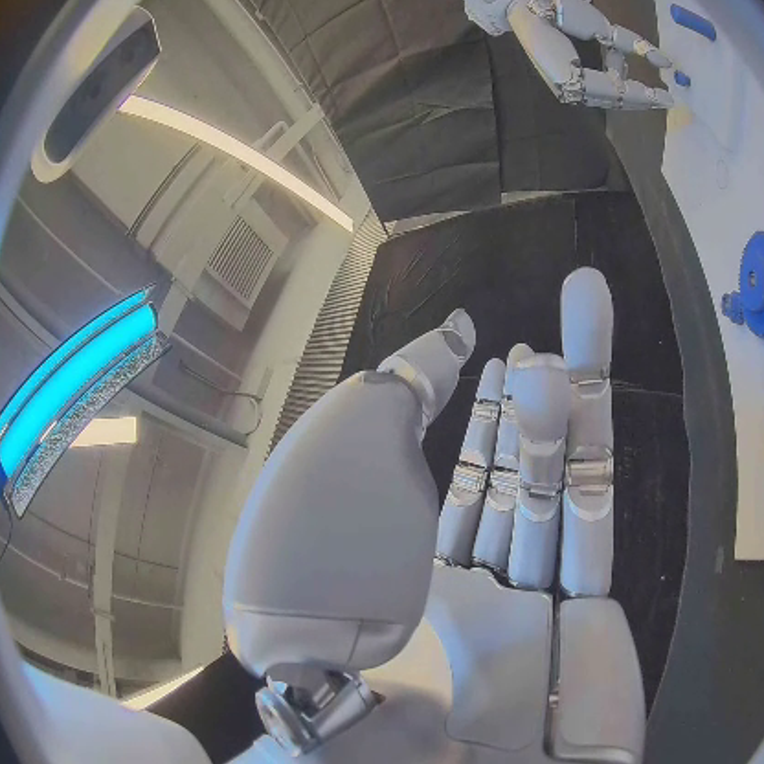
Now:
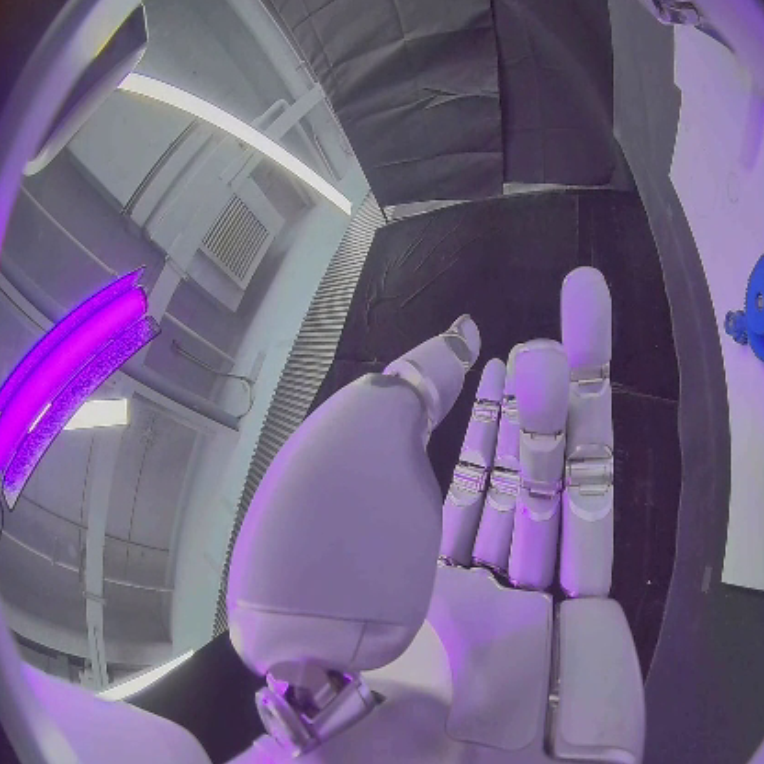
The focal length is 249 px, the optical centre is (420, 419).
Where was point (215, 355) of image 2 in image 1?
[222, 374]
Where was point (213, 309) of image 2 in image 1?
[220, 329]
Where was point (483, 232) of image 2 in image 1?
[483, 241]
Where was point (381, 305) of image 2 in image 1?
[385, 319]
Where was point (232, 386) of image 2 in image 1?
[240, 404]
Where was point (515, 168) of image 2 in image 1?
[511, 176]
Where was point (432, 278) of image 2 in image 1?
[435, 289]
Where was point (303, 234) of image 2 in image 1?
[307, 252]
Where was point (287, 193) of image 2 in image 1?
[289, 213]
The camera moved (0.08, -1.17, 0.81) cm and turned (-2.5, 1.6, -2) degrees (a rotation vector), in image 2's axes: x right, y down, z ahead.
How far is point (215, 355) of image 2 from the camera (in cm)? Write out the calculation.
Match in image 1: (222, 374)
Lens distortion: too large to triangulate
Depth by eye ≈ 164.9 cm
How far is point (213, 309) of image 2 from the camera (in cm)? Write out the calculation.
Match in image 1: (220, 329)
Lens distortion: too large to triangulate
Depth by eye ≈ 156.2 cm
